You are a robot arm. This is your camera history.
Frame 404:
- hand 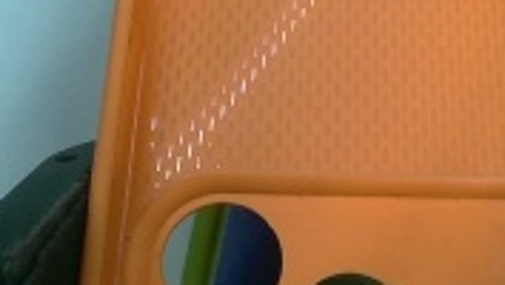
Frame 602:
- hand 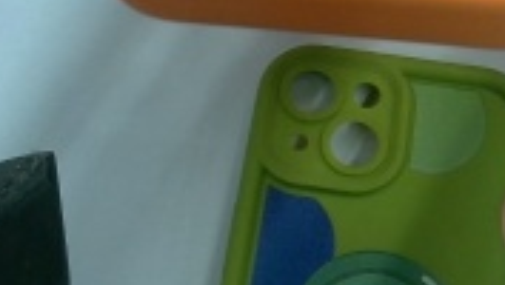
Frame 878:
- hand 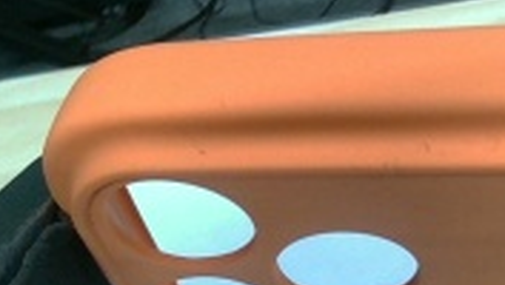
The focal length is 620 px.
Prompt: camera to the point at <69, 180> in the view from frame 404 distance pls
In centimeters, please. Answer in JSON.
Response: {"value_cm": 8.0}

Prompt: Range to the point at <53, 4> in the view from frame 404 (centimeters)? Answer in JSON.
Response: {"value_cm": 17.9}

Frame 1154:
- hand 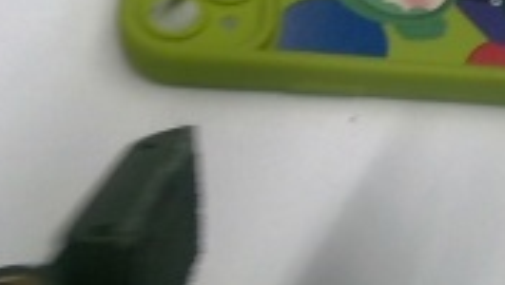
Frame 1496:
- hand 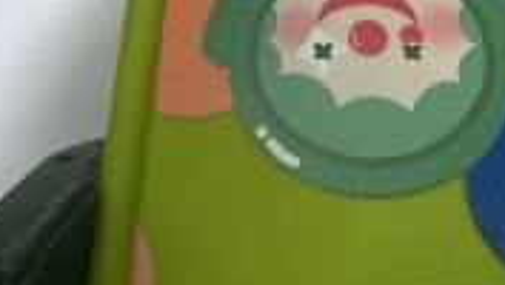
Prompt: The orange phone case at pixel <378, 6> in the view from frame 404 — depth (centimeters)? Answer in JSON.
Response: {"value_cm": 9.1}

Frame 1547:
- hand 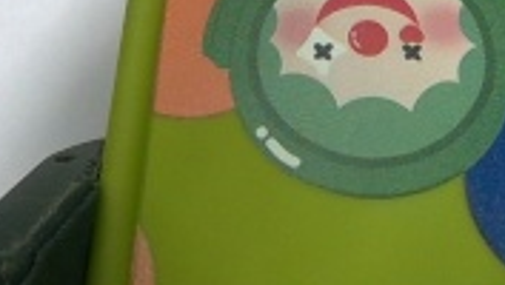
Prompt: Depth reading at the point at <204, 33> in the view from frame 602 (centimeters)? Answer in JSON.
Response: {"value_cm": 18.9}

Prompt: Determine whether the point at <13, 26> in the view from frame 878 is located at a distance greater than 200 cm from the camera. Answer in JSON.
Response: {"value": false}

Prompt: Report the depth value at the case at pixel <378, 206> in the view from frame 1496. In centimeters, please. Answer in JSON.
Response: {"value_cm": 7.4}

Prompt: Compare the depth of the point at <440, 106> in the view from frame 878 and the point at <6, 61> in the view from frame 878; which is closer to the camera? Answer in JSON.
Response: {"value": "point at <440, 106> in the view from frame 878"}

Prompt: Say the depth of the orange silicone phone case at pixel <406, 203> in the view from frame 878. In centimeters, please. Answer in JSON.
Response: {"value_cm": 5.9}

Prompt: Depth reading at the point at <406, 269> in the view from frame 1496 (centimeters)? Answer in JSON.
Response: {"value_cm": 7.1}

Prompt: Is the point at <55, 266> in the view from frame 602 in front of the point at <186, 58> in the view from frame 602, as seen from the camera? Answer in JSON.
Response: {"value": true}

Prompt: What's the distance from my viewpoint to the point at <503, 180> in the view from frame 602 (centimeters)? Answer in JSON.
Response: {"value_cm": 15.4}

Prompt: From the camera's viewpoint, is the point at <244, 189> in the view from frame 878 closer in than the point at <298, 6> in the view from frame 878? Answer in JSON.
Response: {"value": true}

